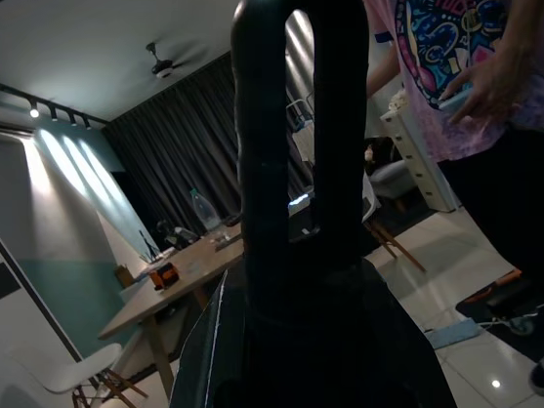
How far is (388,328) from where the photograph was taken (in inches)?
2.87

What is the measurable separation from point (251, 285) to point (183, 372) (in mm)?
19

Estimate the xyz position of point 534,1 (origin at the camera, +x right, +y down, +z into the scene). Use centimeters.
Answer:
(41.6, -32.2, 63.2)

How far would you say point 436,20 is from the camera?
777 mm

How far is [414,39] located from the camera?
2.718 ft

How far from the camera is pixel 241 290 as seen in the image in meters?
0.076

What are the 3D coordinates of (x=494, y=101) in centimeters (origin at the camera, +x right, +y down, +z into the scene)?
(37.9, -17.6, 67.7)

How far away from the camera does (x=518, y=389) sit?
1.038m

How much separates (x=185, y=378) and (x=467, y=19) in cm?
85.7

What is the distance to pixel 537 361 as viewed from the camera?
1079 millimetres

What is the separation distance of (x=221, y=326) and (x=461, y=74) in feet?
2.471

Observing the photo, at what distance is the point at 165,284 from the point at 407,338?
152.4cm

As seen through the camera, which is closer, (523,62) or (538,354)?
(523,62)

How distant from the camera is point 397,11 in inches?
33.21

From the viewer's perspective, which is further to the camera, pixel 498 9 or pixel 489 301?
pixel 489 301

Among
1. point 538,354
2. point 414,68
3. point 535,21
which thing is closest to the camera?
point 535,21

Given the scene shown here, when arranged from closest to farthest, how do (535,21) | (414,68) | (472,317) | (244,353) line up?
1. (244,353)
2. (535,21)
3. (414,68)
4. (472,317)

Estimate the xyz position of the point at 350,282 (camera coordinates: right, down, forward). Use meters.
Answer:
(0.014, 0.014, 0.073)

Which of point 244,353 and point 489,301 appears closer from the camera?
point 244,353

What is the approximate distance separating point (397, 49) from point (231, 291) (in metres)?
0.941

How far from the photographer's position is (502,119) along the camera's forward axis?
743mm

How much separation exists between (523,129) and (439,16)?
0.272 m

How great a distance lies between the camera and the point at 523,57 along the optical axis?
648mm
